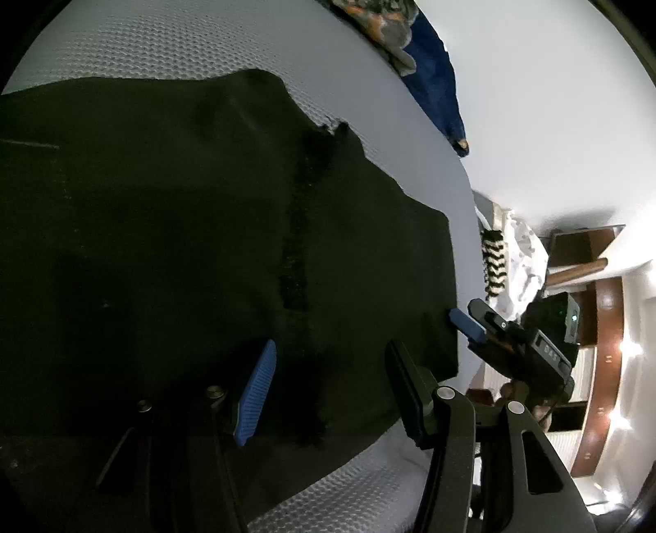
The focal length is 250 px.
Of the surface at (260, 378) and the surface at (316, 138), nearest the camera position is the surface at (260, 378).
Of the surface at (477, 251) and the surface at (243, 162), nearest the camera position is the surface at (243, 162).
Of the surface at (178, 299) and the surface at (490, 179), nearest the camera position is the surface at (178, 299).
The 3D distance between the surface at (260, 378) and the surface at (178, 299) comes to 0.045 m.
